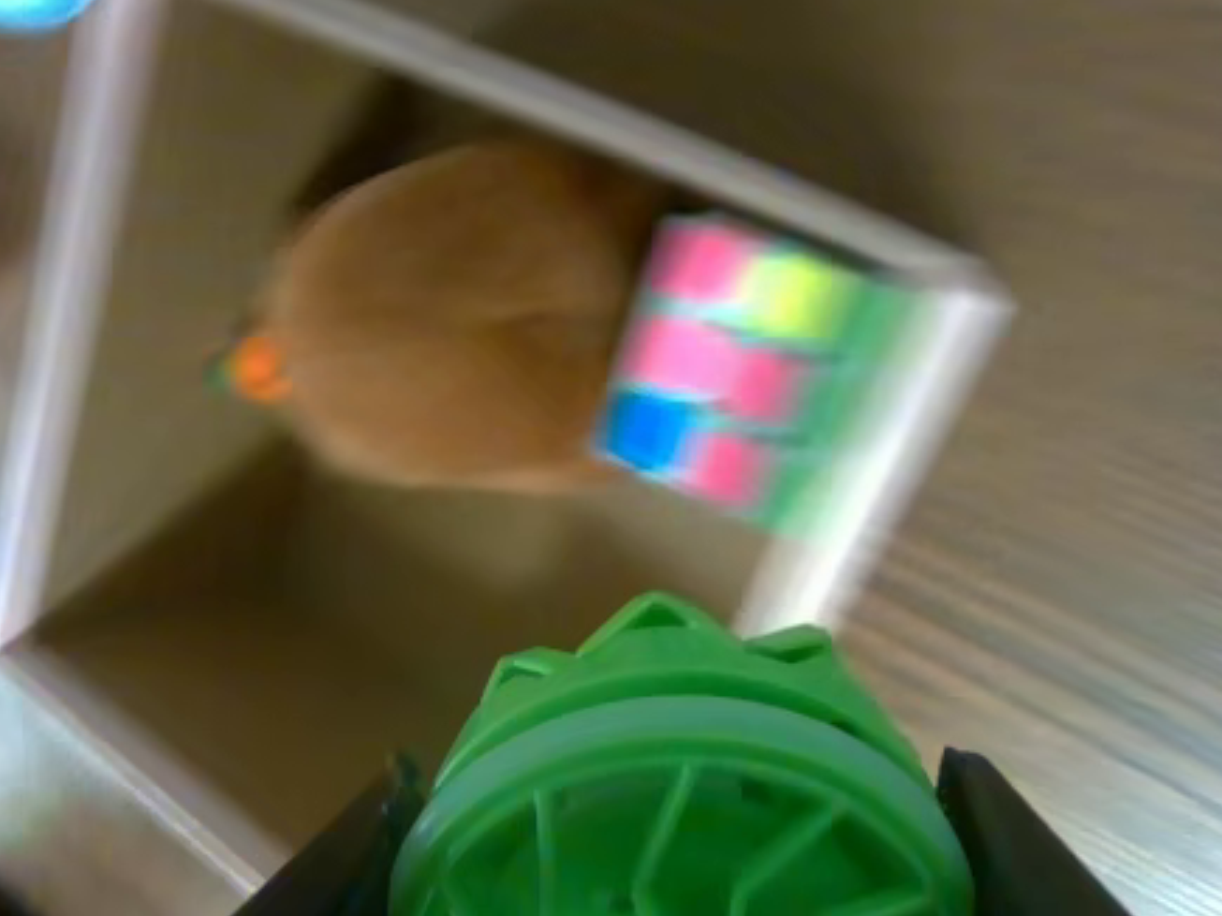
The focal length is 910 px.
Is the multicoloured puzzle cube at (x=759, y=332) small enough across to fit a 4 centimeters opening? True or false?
false
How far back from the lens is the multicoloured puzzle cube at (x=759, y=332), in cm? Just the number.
19.1
